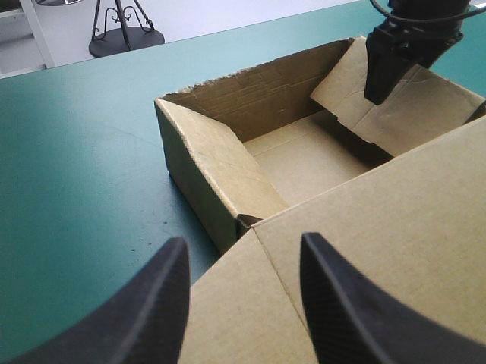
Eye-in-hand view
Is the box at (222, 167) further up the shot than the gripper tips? yes
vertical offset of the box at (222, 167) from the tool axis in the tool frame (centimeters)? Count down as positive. 5.0
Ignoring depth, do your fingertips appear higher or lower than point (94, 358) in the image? higher
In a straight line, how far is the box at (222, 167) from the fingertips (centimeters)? 21.7
